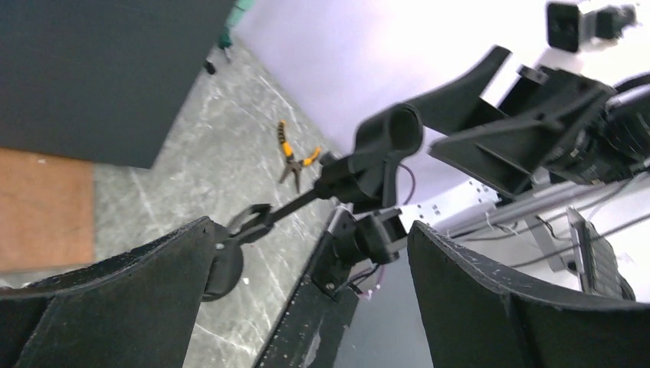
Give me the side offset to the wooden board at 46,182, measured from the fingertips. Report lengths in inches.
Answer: 11.5 inches to the left
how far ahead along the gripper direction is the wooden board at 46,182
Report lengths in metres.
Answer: ~0.141 metres
